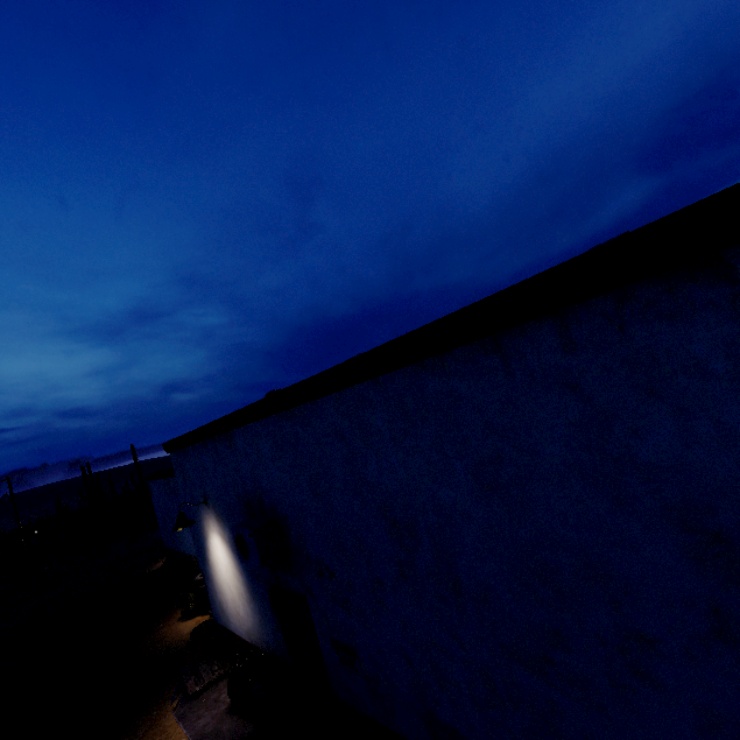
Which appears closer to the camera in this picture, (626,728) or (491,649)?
(626,728)

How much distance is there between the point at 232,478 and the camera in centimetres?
655

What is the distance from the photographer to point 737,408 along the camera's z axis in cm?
189

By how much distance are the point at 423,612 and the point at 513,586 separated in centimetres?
120

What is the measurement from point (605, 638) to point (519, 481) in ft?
3.70

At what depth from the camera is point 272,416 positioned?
5219mm

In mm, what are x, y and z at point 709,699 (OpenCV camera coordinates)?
(1981, 1931, 2166)

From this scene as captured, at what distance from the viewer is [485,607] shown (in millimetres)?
3183

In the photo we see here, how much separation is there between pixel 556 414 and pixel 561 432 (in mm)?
130

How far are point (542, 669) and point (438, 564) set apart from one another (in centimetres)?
105

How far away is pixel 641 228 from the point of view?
1976mm

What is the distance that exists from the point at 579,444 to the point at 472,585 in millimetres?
1676

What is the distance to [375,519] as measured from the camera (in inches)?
158

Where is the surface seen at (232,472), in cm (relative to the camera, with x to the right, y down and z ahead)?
(-240, 181, 651)

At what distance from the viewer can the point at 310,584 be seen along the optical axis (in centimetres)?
522

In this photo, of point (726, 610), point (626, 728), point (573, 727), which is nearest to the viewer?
point (726, 610)

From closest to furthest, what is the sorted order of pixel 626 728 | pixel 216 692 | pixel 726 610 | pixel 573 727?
pixel 726 610, pixel 626 728, pixel 573 727, pixel 216 692

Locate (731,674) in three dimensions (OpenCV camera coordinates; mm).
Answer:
(2021, 1706, 2075)

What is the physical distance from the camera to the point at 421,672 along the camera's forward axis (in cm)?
389

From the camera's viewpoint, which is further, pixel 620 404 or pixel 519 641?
pixel 519 641

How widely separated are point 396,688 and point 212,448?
4.77 m

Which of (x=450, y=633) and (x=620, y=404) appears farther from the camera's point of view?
(x=450, y=633)

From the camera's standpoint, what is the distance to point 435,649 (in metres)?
3.69
